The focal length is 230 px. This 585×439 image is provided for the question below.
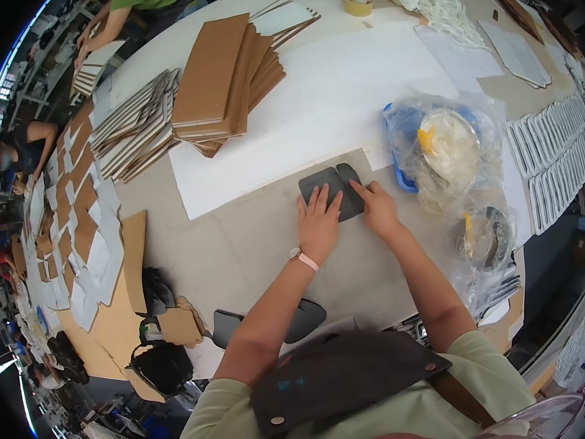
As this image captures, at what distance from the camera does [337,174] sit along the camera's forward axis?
49.2 cm

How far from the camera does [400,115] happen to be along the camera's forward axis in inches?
14.10

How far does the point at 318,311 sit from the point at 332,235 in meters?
0.200

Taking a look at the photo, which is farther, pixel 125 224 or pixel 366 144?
pixel 125 224

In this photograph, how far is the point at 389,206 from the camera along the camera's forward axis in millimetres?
420

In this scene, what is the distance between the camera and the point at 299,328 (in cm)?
49.0

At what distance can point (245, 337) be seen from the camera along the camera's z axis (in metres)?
0.307

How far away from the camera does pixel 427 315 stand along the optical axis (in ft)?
1.056

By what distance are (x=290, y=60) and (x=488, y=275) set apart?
0.746 metres

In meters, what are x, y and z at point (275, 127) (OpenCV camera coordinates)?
(-0.043, -0.223, 0.515)

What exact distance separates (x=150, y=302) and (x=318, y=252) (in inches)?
19.36

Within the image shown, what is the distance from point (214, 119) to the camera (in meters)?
0.376

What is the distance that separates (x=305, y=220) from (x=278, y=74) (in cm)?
37.0

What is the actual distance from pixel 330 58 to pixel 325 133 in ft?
0.772

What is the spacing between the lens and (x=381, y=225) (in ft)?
1.369

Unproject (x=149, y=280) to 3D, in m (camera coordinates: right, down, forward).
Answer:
(-0.385, 0.158, 0.496)

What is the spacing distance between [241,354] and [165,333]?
41.9 cm

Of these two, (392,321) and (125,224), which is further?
(125,224)

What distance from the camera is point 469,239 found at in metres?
0.367

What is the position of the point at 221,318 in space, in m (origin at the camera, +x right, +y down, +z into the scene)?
(-0.190, 0.256, 0.531)
